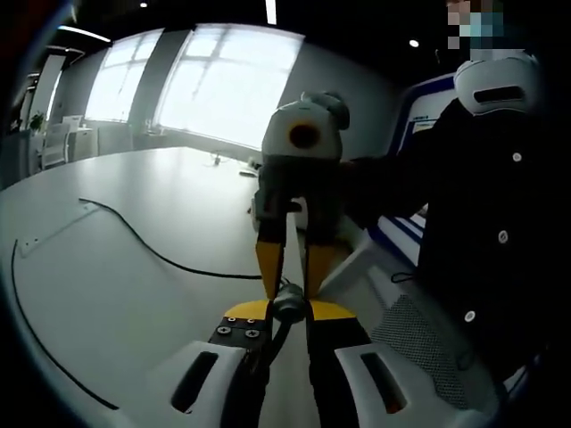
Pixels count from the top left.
The range from the camera to pixel (216, 293) is two hundred eighty-two millimetres.
The image puts the gland near (287, 306) at a depth of one hundred six millimetres.
As the crow flies, the gland near (287, 306) to pixel (191, 125) is two thousand seven hundred thirteen millimetres.
The z-distance from the camera to pixel (355, 64) is one thousand seven hundred eighty-seven millimetres.
Weighing pixel (301, 273) against pixel (188, 204) for camera distance, the nearer is pixel (301, 273).
